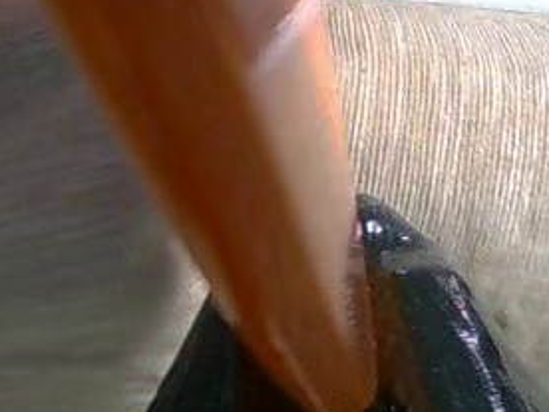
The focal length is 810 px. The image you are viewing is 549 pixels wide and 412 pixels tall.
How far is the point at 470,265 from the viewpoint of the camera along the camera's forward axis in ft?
0.593

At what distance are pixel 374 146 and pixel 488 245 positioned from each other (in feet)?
0.113

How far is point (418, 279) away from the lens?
75 millimetres

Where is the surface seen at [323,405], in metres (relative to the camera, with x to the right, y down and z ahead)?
(0.004, 0.018, 0.071)

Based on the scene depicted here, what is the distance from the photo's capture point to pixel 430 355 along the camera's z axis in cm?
6.9

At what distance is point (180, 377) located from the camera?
0.228 ft

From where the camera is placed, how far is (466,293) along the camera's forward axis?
7.5 cm

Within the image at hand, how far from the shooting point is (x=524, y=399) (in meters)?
0.067

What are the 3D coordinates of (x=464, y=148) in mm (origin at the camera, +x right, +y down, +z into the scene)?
(41, -13, 172)

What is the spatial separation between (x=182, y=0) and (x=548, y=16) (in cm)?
15.8

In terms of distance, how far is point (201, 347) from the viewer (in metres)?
0.071

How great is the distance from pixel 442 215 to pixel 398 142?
0.019m

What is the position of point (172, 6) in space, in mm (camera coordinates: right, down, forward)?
(-8, -16, 62)

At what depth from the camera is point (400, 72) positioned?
17.3 cm

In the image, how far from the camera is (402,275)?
2.97 inches
